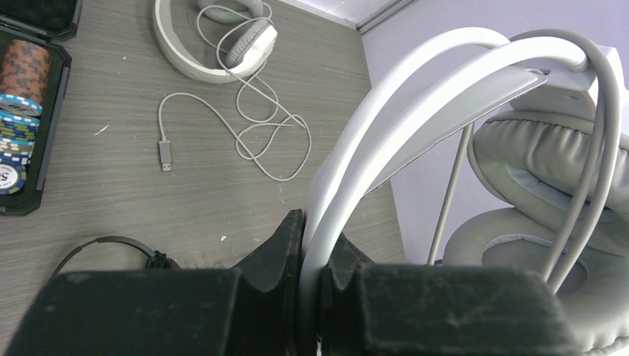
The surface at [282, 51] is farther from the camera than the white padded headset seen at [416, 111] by 62.7 cm.
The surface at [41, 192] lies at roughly 36.3 cm from the camera.
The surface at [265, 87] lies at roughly 66.2 cm from the camera.
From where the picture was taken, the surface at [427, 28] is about 82.1 cm away.
